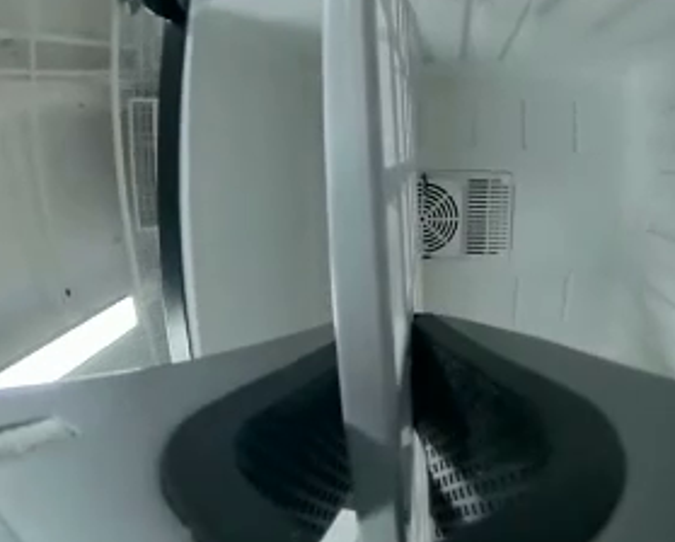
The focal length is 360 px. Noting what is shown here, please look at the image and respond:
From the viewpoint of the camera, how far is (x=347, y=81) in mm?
65

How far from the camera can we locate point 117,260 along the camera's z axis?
2.725 m

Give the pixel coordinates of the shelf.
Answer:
(364, 66)

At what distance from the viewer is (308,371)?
86 millimetres

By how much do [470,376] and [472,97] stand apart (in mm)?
355

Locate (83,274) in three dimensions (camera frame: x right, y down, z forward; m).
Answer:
(-1.758, 0.121, 2.453)

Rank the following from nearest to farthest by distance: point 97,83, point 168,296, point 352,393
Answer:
point 352,393
point 168,296
point 97,83

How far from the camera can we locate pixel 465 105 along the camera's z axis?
13.89 inches

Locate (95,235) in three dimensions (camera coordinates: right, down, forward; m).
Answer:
(-1.722, -0.151, 2.497)

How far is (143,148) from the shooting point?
86.34 inches

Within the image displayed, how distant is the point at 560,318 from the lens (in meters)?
0.404

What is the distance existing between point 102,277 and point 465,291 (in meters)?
2.875

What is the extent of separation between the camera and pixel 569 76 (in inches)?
11.72

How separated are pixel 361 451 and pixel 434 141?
0.362 m

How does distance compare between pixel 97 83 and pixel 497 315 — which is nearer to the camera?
pixel 497 315

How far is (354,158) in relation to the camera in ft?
0.227

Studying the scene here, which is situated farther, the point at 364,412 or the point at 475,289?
the point at 475,289

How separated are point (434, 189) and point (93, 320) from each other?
213.5 cm
